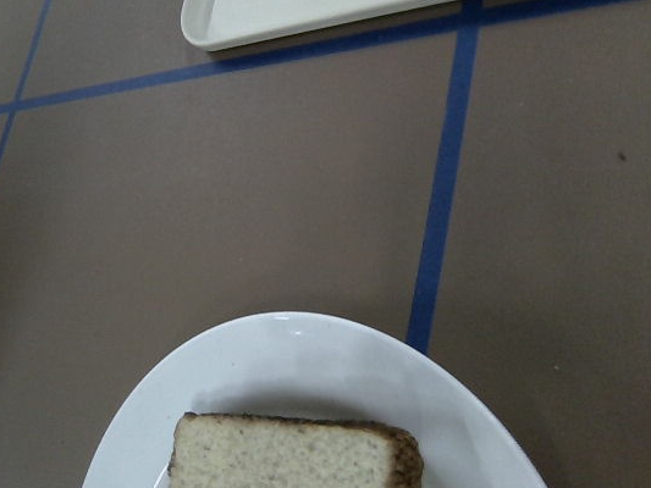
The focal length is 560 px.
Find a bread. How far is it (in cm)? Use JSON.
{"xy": [292, 487], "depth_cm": 21.5}
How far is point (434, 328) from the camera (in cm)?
24.1
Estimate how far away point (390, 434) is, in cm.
21.0
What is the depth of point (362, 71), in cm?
30.1
